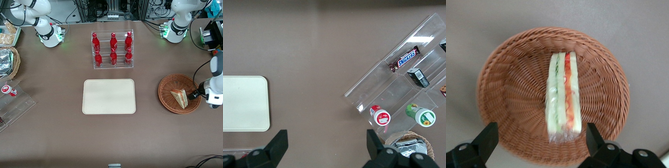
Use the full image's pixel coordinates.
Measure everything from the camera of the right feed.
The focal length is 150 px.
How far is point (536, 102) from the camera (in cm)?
33.6
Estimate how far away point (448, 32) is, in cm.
31.7
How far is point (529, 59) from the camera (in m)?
0.310
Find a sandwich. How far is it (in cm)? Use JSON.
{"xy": [562, 95], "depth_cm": 23.8}
